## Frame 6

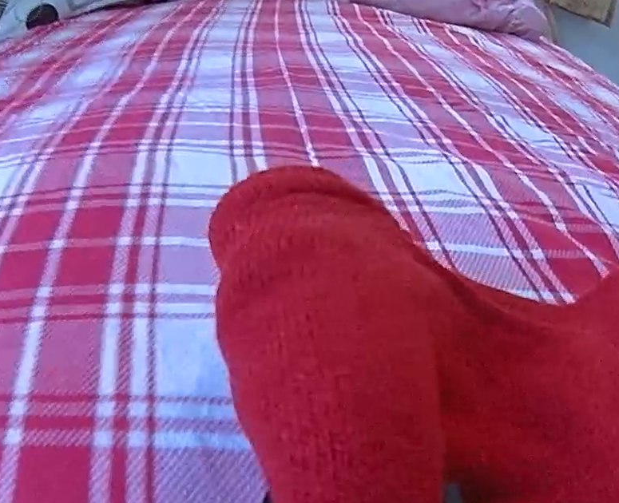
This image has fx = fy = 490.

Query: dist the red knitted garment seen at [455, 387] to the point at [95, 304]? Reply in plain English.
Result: Best guess: 0.175 m.
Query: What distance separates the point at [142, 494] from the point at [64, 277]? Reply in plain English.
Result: I get 0.132 m.
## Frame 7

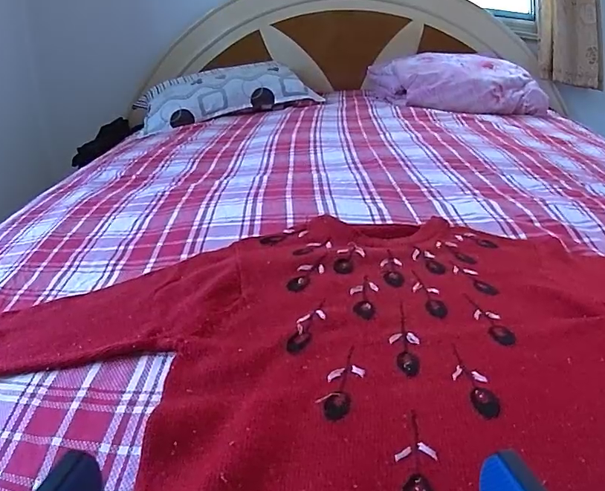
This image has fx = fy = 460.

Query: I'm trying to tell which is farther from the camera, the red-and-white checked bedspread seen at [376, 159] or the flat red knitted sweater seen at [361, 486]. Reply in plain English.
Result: My answer is the red-and-white checked bedspread.
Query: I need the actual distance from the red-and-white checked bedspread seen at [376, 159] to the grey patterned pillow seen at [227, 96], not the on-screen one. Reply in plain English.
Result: approx 0.772 m
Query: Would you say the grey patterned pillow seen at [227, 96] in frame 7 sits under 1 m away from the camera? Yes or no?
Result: no
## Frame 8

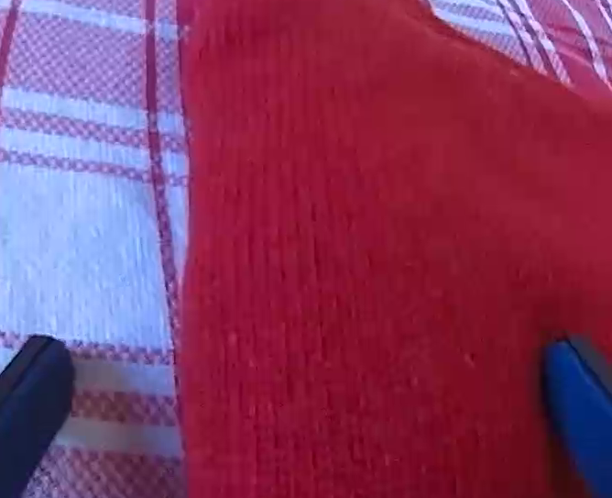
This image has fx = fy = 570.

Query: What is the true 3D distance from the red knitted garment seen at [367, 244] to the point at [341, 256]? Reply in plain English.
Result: Estimated: 0.006 m.
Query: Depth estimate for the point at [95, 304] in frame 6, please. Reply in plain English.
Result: About 0.222 m from the camera.
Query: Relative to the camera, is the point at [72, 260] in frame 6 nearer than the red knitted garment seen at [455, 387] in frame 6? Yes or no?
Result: no
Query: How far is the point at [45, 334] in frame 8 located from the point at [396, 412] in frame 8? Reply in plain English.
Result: ~0.075 m
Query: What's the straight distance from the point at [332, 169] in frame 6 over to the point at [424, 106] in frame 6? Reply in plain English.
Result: 0.202 m
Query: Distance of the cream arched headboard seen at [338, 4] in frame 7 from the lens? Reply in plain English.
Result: Its depth is about 1.673 m.
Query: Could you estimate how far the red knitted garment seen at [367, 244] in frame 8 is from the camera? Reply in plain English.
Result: The red knitted garment seen at [367, 244] in frame 8 sits about 0.099 m away.
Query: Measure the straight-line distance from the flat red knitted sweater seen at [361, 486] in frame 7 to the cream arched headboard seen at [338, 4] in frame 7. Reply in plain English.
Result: Looks like 1.842 m.
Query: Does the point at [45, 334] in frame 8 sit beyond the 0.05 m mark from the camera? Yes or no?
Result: yes
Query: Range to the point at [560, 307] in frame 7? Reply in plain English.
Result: That's 0.355 m.
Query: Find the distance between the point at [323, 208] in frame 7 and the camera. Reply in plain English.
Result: I'd estimate 0.609 m.
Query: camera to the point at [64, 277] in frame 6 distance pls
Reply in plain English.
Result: 0.236 m or so.
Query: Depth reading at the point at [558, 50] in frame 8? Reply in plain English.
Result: The depth is 0.239 m.
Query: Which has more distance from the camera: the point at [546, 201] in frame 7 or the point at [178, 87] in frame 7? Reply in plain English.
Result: My answer is the point at [178, 87] in frame 7.
